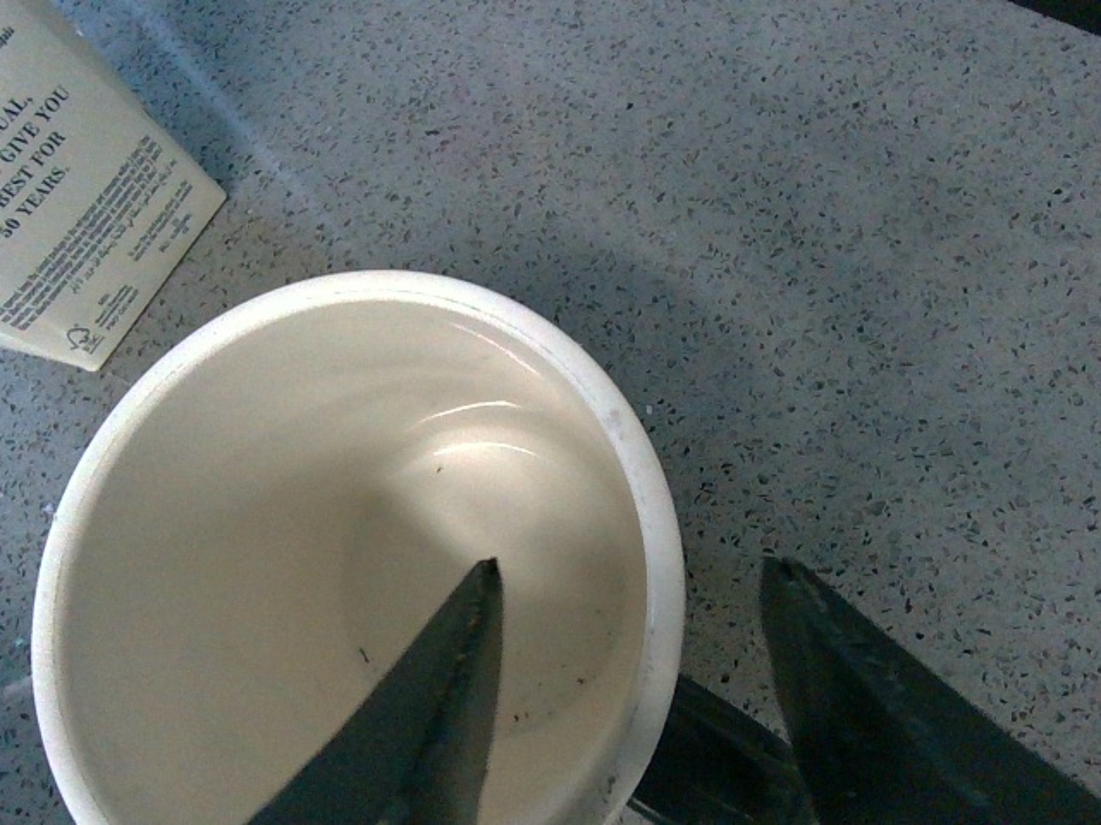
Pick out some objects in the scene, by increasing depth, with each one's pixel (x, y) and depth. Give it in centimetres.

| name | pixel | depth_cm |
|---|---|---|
| black plastic object | [415, 751] | 6.5 |
| black plastic object | [876, 736] | 7.2 |
| white ceramic mug | [325, 318] | 11.2 |

